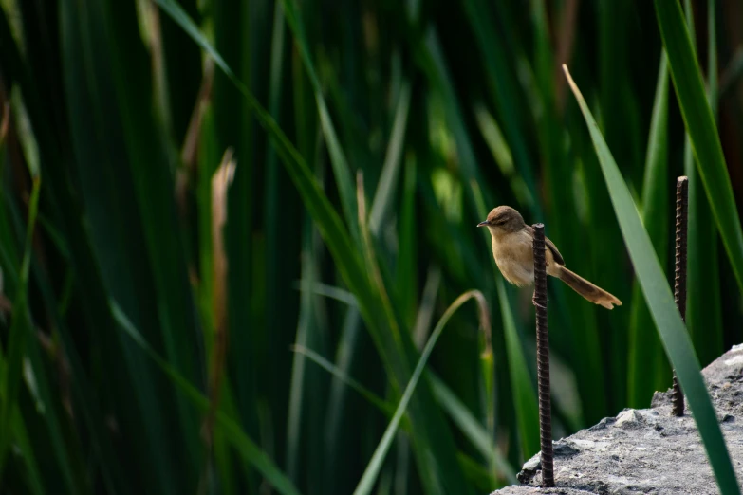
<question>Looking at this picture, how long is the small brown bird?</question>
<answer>Approximately 13.8 cm.</answer>
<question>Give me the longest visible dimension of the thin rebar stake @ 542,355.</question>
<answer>Approximately 19.5 cm.</answer>
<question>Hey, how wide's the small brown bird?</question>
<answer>Approximately 4.9 cm.</answer>
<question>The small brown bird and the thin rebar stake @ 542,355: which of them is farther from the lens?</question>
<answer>The small brown bird.</answer>
